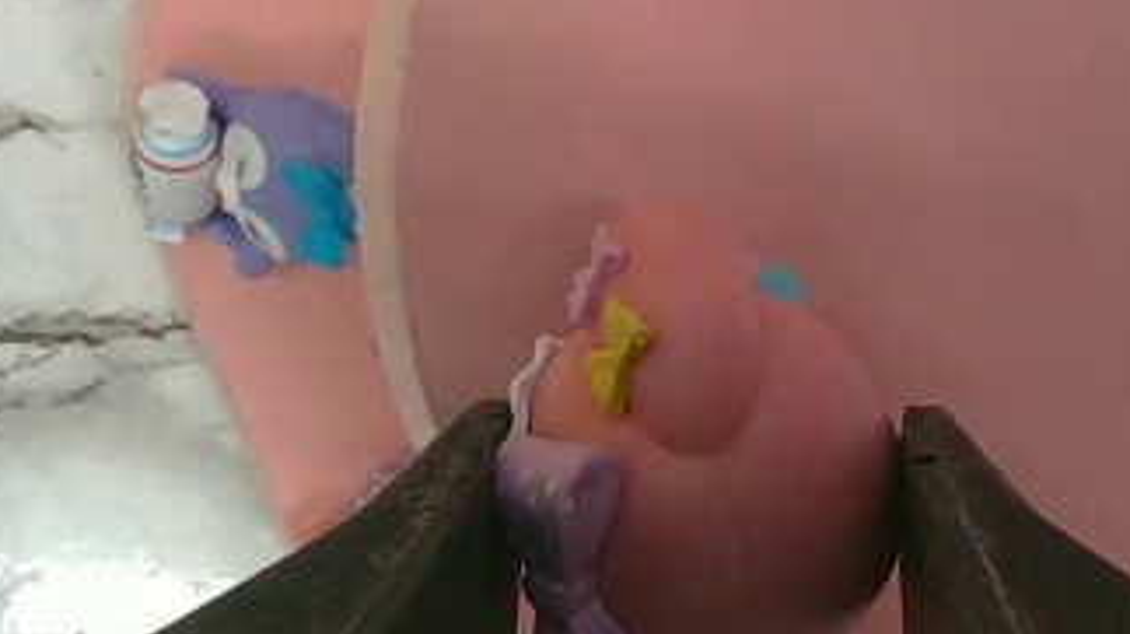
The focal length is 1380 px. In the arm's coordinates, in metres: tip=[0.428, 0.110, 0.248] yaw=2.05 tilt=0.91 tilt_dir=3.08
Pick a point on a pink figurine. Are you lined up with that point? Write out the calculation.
Pink figurine: pixel (694, 471)
Spot straight below the gripper: (712, 434)
Error right in the picture ~ -0.010 m
Error up in the picture ~ 0.001 m
Picture right, in the arm's axes = (cos(yaw), sin(yaw)) = (cos(2.05), sin(2.05)) = (-0.461, 0.887)
Picture up, in the arm's axes = (-sin(yaw), cos(yaw)) = (-0.887, -0.461)
Move = error right * picture right + error up * picture up = -0.010 * (-0.461, 0.887) + 0.001 * (-0.887, -0.461) = (0.004, -0.009) m
Goal = tip + move = (0.428, 0.110) + (0.004, -0.009) = (0.432, 0.101) m
Distance to move = sqrt(0.004**2 + (-0.009)**2) = 0.010 m
Lined up (within 0.02 m)? 0.010 < 0.02, so yes
